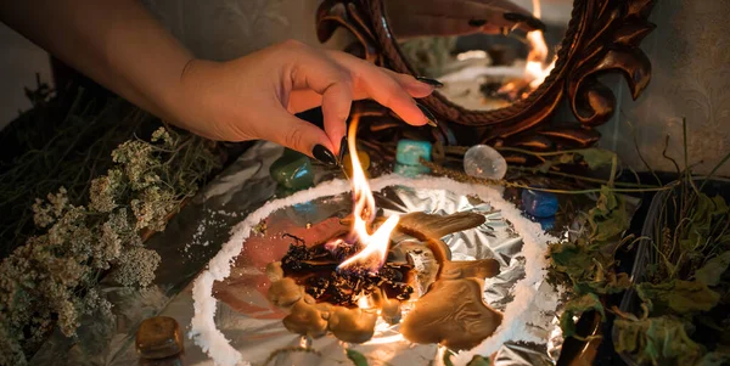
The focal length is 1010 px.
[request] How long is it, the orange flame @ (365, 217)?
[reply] Maybe 92 millimetres.
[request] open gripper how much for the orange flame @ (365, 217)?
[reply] About 26 millimetres across.
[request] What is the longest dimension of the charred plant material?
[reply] It comes to about 79 millimetres.
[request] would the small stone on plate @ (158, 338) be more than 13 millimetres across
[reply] yes
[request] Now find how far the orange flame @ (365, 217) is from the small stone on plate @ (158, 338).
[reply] I'd say 154 millimetres.
